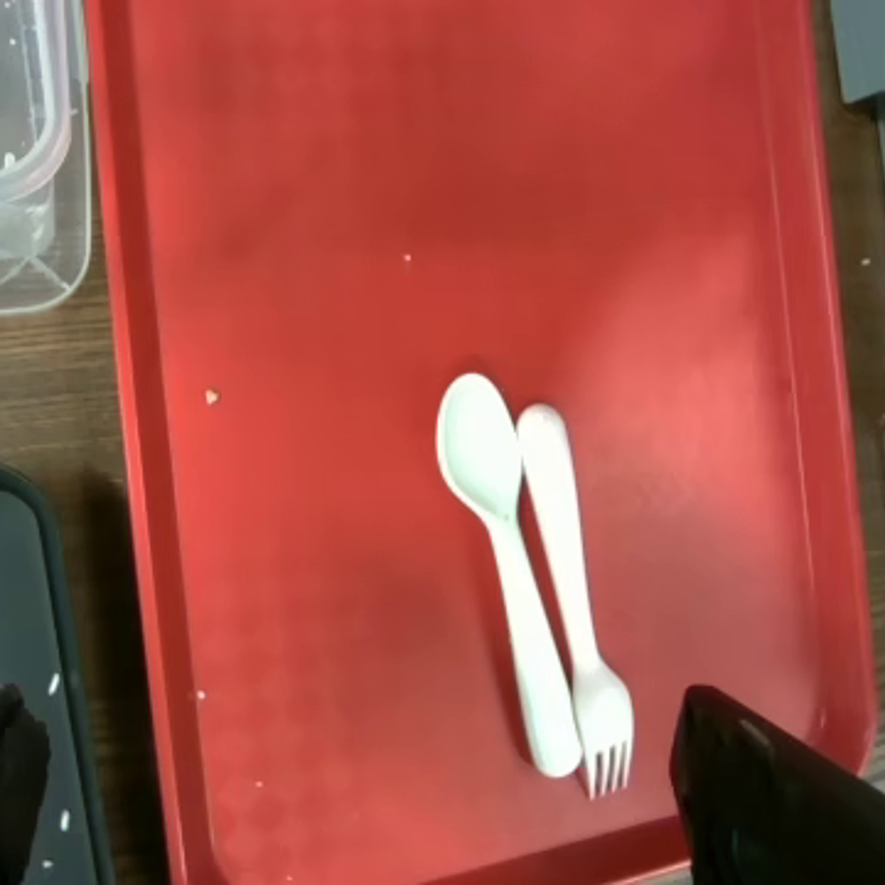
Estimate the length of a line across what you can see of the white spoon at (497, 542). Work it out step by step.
True span ≈ 15.6 cm
Edges: (463, 378), (546, 775)
Span in the image = √((546 − 463)² + (775 − 378)²) = 406 px
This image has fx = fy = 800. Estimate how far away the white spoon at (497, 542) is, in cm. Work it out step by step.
Distance from the camera = focal length × true span ÷ span in the image = 800 × 15.6 ÷ 406 = 30.7 cm
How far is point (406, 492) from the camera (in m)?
0.30
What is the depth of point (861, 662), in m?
0.34
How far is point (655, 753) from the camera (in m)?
0.33
